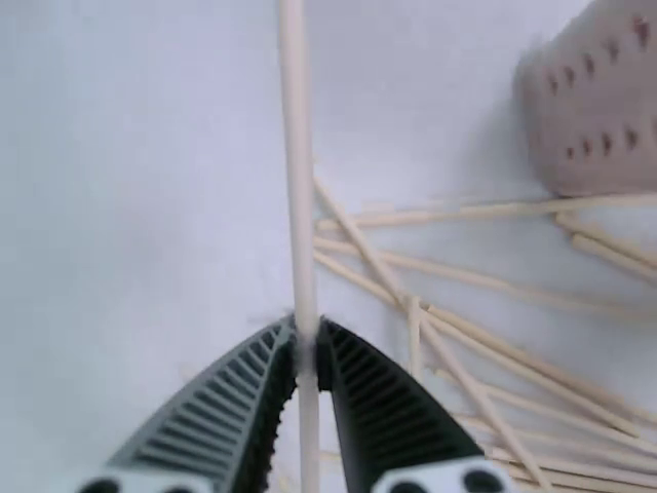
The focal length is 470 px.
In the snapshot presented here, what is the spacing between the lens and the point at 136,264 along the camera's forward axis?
0.769 feet

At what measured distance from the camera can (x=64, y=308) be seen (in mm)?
244

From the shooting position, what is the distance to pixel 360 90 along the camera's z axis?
0.205 meters

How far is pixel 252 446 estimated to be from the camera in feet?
0.292

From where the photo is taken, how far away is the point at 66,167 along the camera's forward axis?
226 mm

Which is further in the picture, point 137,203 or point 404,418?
point 137,203

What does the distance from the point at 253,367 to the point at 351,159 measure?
12.3 centimetres

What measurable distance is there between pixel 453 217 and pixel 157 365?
168 mm

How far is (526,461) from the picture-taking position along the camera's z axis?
0.775 feet

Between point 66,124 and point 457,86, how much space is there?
0.180 m

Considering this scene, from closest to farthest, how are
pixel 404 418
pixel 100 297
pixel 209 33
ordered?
pixel 404 418
pixel 209 33
pixel 100 297

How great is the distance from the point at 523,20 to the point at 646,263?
120 mm

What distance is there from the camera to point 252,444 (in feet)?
0.293

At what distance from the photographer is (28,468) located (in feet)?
0.880

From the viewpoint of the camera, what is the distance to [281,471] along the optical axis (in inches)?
10.05

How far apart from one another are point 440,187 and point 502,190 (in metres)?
0.028

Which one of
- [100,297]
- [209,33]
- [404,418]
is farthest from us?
[100,297]

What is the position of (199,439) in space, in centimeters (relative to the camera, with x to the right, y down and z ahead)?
(-2.2, 3.8, 8.9)

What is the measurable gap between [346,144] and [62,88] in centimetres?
13.4

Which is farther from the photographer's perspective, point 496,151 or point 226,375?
point 496,151

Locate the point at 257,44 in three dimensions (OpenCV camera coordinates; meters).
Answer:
(-0.026, -0.086, 0.204)

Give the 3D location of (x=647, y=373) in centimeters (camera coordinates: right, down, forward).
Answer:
(15.7, 6.3, 22.2)

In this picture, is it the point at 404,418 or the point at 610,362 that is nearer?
the point at 404,418
